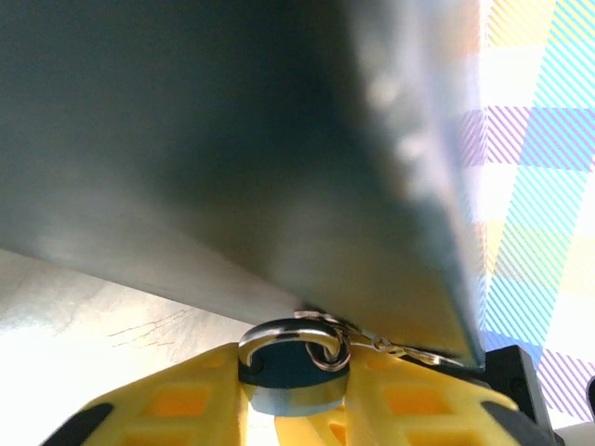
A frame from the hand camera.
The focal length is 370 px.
1. Who's farther from the camera here, the spot at (514,242) or the spot at (109,341)?
the spot at (514,242)
2. Who's farther from the camera here, the spot at (570,208) or the spot at (102,332)?
the spot at (570,208)
3. Who's farther from the camera here, the spot at (541,88) or the spot at (366,371)?
the spot at (541,88)
4. Next, the distance between the spot at (109,341) and the spot at (366,371). (Unit: centimeters)
8.5 cm
